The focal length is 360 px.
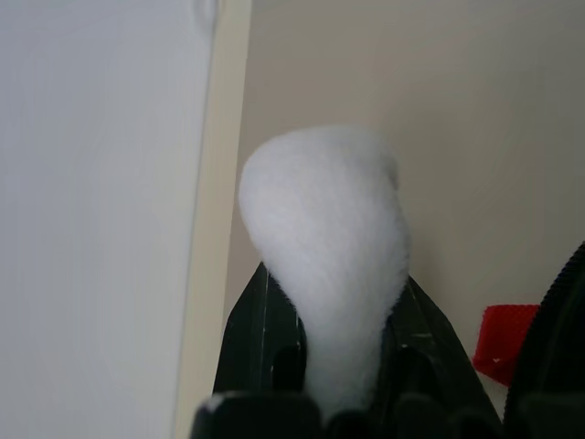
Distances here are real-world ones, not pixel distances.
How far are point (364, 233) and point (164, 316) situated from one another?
571mm

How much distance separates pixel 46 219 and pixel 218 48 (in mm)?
365

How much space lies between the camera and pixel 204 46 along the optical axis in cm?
58.6

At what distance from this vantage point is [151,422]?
1.853ft

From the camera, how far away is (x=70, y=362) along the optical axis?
1.709 feet

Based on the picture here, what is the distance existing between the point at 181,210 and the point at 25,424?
0.372 metres

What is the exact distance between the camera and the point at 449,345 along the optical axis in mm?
60

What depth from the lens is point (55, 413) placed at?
0.516 m

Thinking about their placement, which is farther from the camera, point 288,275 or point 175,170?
point 175,170

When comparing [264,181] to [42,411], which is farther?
[42,411]

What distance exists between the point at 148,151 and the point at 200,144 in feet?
0.267

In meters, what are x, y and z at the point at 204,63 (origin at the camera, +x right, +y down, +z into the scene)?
(-0.144, -0.260, 0.587)

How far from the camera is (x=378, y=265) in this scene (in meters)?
0.061

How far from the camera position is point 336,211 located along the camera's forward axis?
0.061m

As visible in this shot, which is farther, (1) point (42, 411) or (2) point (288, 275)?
(1) point (42, 411)

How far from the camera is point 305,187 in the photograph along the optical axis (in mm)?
63

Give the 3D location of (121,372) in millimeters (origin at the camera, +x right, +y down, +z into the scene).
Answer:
(-262, 231, 547)

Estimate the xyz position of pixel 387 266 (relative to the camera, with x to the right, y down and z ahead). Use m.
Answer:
(0.016, 0.008, 0.062)

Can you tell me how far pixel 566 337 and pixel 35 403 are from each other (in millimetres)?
650

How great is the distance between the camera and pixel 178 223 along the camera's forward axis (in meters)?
0.577

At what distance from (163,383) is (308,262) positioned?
0.606 m
